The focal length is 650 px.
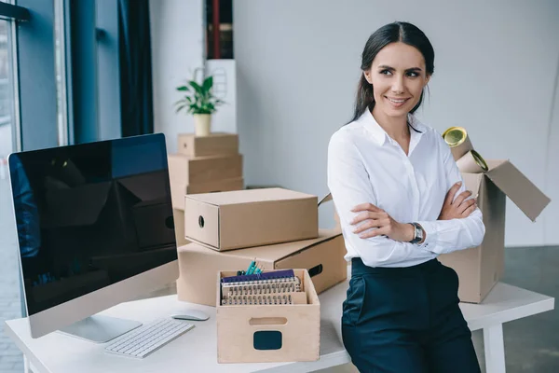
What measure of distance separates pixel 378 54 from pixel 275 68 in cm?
354

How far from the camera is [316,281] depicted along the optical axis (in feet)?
6.72

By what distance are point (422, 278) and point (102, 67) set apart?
318cm

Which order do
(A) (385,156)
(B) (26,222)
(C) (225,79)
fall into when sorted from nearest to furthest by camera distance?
(B) (26,222)
(A) (385,156)
(C) (225,79)

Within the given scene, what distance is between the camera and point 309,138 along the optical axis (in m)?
5.43

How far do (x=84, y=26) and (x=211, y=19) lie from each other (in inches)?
68.1

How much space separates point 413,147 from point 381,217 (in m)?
0.28

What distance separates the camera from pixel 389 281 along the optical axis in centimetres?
171

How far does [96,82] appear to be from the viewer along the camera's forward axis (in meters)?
3.62

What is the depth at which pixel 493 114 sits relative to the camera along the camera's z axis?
5.43m

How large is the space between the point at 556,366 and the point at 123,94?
10.1 feet

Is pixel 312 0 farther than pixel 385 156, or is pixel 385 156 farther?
pixel 312 0

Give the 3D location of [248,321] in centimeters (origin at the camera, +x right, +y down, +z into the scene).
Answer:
(-7, 32, 152)

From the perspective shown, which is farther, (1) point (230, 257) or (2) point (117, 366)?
(1) point (230, 257)

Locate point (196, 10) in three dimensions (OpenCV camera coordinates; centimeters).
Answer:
(-66, -139, 511)

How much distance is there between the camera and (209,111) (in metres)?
4.61

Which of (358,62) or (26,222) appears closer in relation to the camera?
(26,222)

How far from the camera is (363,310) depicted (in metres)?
1.68

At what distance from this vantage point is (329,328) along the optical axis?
1778 mm

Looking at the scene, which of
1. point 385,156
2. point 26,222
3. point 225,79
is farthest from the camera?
point 225,79

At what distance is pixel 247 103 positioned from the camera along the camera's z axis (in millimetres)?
5379

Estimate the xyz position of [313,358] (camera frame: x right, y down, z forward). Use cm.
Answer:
(8, 41, 155)

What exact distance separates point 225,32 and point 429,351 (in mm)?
3987
